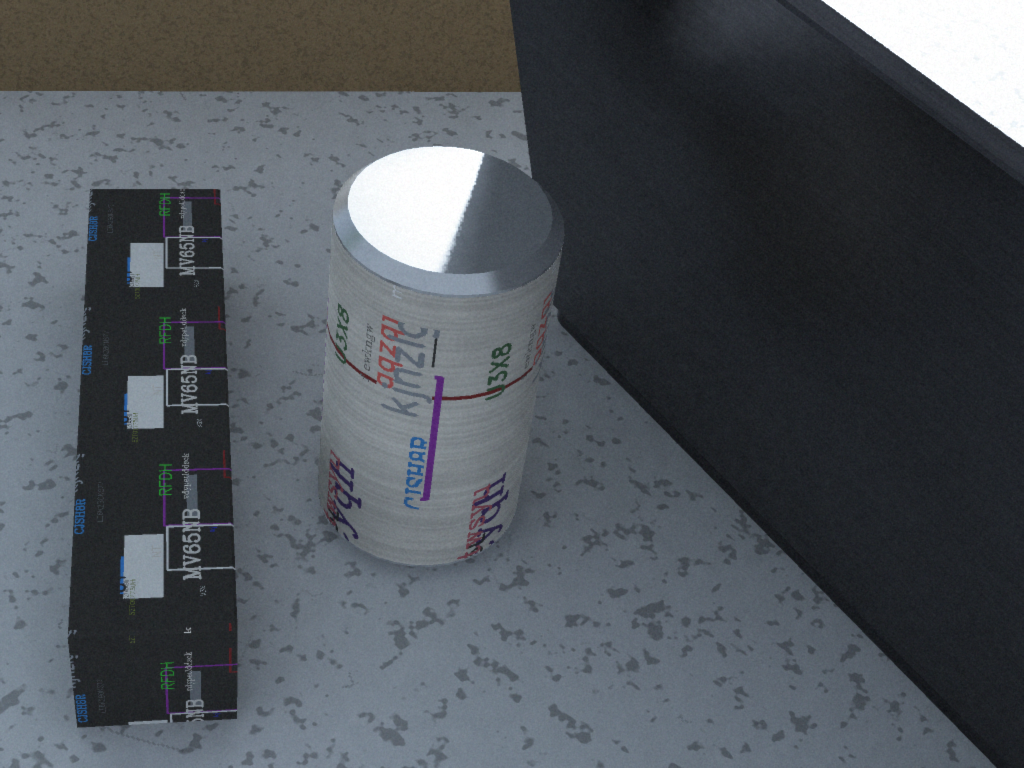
what depth is the can at (433, 351) at
Use centimetres.
=> Maybe 46.6 centimeters.
Could you tell me how far apart the can at (433, 351) and the box at (153, 467) really are? Use centimetres.
=> They're about 9.5 centimeters apart.
How far back from the lens is the box at (153, 467)? Use centimetres.
=> Around 49.5 centimeters.
In this image, is pixel (730, 270) over 21 centimeters away from the camera? Write 1 for yes and 0 for no.
=> 1
Pixel (443, 337) further away than pixel (245, 521)? Write 1 for yes and 0 for no.
=> 0
